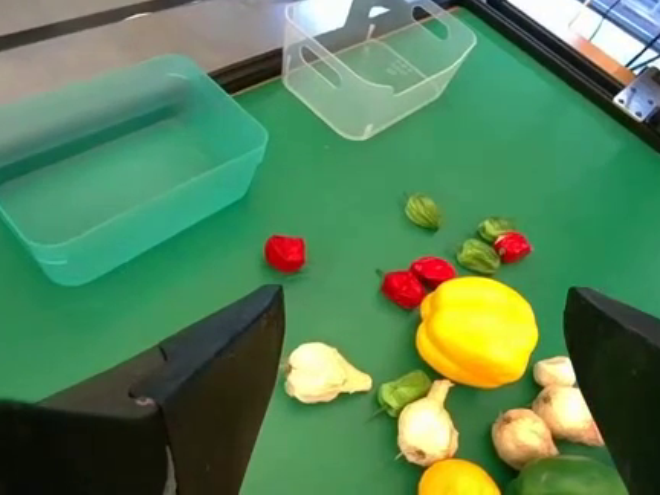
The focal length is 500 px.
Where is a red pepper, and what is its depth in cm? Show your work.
Position in the image: (284, 248)
Edges: (265, 254), (304, 254)
Apparent size = 304 - 265 = 39 px
True size: about 3.1 cm
Depth = focal length * true size / apparent size = 500 * 3.1 / 39 = 39.7 cm
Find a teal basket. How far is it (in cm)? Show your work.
Position in the image: (107, 161)
Edges: (75, 82), (163, 241)
Apparent size = sqrt((163 - 75)^2 + (241 - 82)^2) = 182 px
True size: about 13.7 cm
Depth = focal length * true size / apparent size = 500 * 13.7 / 182 = 37.6 cm
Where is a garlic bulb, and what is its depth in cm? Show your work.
Position in the image: (324, 378)
Edges: (328, 346), (328, 401)
Apparent size = 401 - 346 = 55 px
True size: about 3.7 cm
Depth = focal length * true size / apparent size = 500 * 3.7 / 55 = 33.6 cm
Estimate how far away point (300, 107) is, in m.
0.525
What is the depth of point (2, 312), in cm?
32.4
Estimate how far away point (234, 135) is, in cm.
41.7
